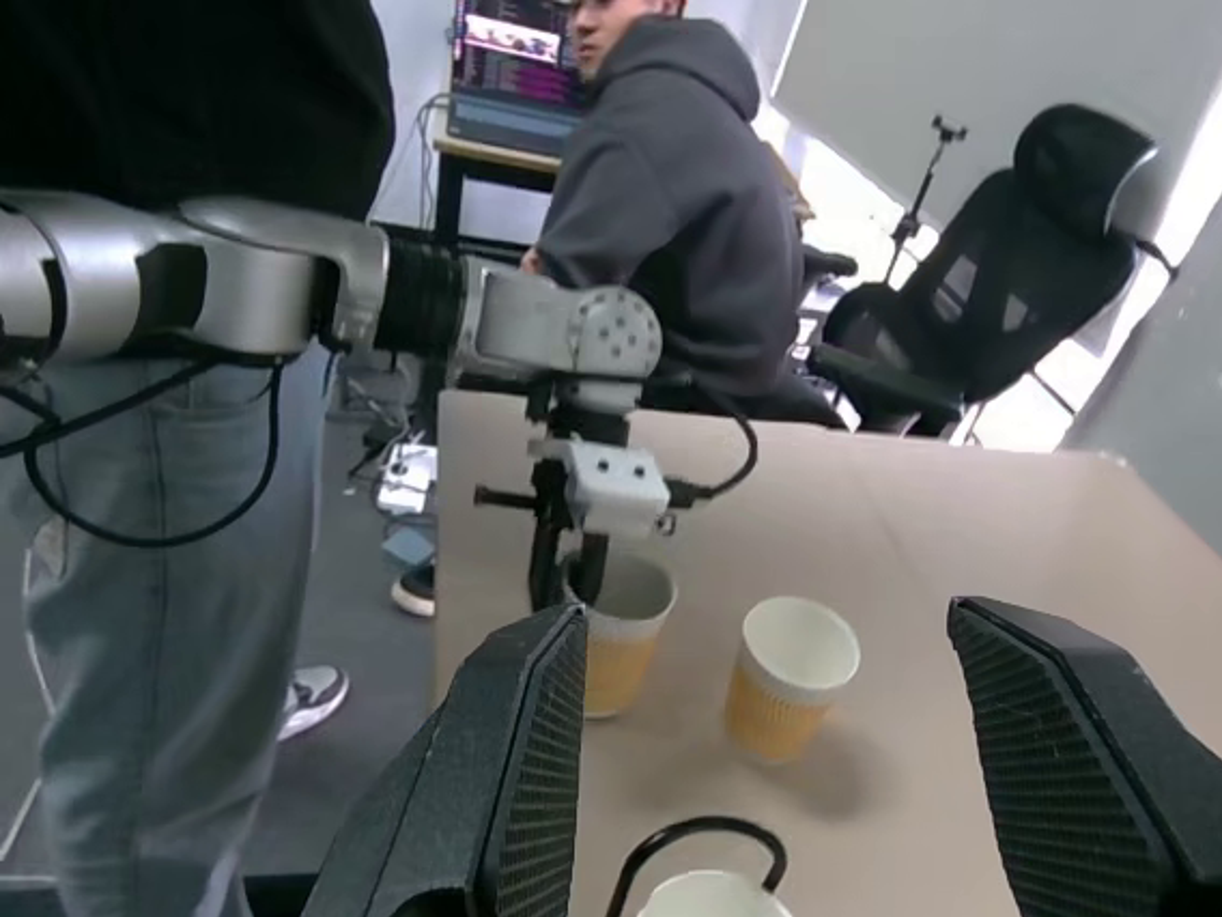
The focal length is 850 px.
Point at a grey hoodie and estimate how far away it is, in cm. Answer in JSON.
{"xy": [672, 209], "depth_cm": 100.8}
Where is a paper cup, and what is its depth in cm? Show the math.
Pixel: (801, 655)
Endpoints: (737, 740), (825, 608)
Apparent size = sqrt((825 - 737)^2 + (740 - 608)^2) = 159 px
True size ≈ 9.6 cm
Depth = focal length * true size / apparent size = 850 * 9.6 / 159 = 51.3 cm
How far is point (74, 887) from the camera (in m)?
0.77
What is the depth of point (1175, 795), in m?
0.07
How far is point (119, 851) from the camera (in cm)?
73.8
